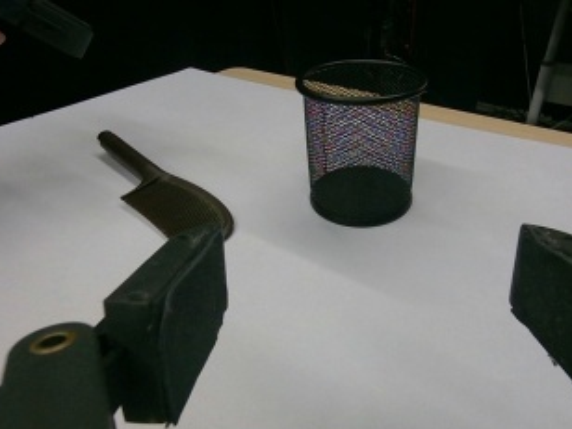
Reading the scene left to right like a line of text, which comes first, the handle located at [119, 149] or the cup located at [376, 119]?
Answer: The handle.
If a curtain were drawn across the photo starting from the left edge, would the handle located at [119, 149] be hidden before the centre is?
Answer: Yes.
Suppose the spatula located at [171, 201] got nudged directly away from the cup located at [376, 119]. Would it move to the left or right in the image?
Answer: Left.
